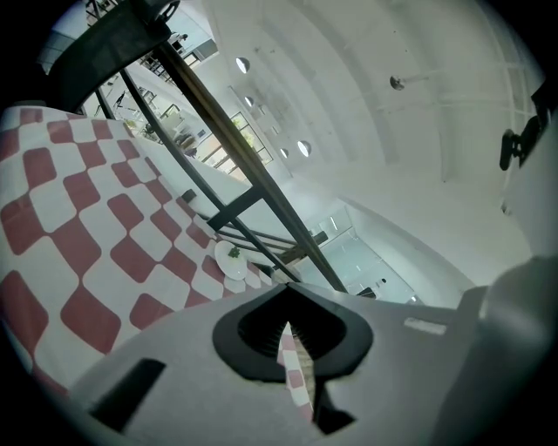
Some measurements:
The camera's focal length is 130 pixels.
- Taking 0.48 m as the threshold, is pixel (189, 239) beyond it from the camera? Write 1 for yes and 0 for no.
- 0
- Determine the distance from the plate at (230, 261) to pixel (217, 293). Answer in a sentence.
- It comes to 0.142 m.
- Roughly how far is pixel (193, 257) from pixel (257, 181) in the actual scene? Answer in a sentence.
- I get 0.346 m.
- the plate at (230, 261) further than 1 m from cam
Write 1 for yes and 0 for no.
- 0
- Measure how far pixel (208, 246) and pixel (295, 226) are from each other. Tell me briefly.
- 0.376 m or so.
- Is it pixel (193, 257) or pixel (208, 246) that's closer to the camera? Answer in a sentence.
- Pixel (193, 257) is nearer the lens.
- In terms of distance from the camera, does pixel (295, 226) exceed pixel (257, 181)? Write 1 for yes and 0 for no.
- 1
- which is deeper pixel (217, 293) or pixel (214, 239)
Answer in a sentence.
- That would be pixel (214, 239).
